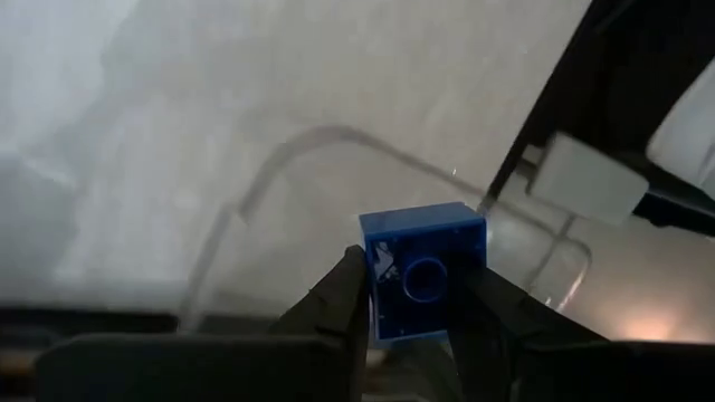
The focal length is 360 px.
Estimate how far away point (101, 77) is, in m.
0.186
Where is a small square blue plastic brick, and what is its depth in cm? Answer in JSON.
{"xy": [426, 240], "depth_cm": 8.6}
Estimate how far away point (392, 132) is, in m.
0.276
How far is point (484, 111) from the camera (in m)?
0.305
